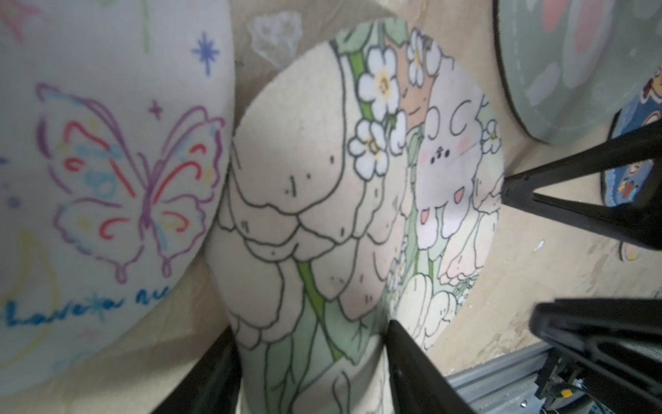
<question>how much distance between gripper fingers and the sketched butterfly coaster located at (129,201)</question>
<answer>3.1 inches</answer>
